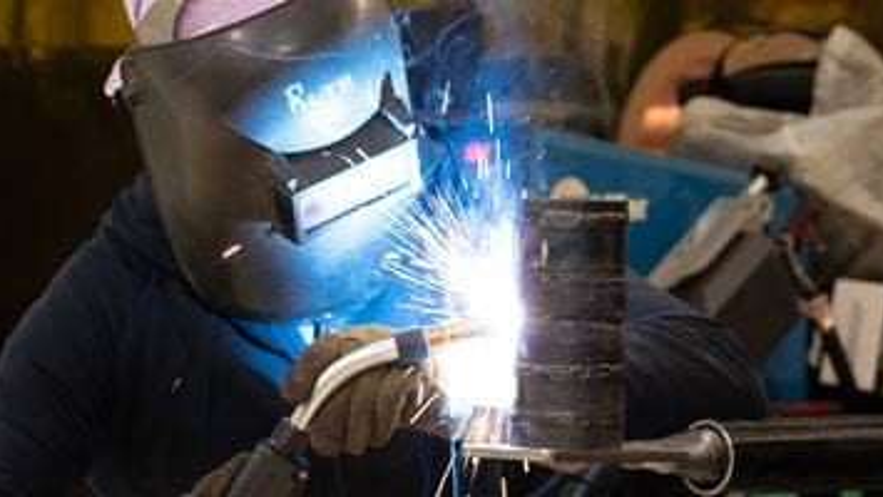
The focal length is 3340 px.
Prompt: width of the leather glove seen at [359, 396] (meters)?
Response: Roughly 0.12 metres.

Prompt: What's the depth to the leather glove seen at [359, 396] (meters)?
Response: Close to 2.57 metres.

